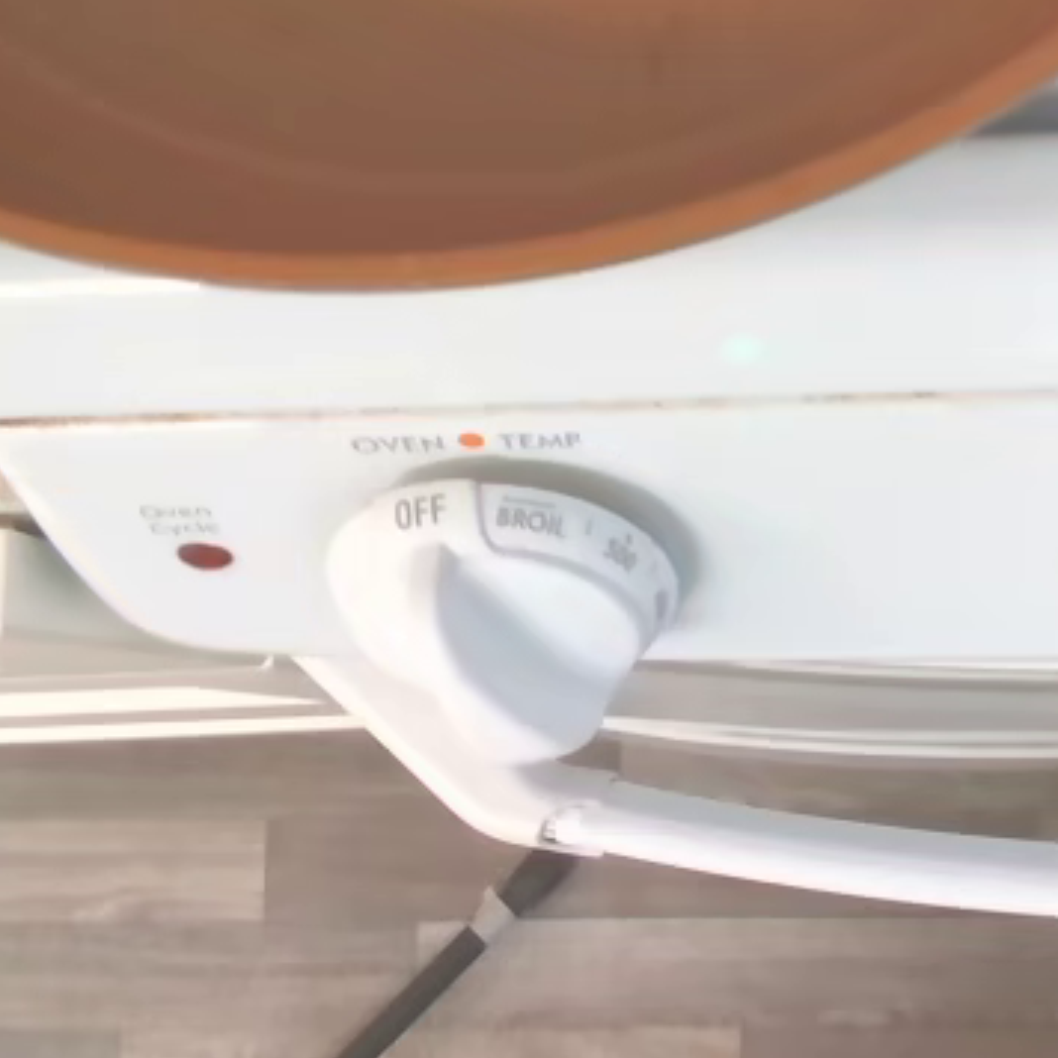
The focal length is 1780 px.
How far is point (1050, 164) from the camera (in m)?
0.26
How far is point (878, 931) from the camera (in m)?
1.13
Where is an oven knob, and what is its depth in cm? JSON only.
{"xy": [497, 589], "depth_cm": 29.4}
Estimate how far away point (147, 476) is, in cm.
30.2
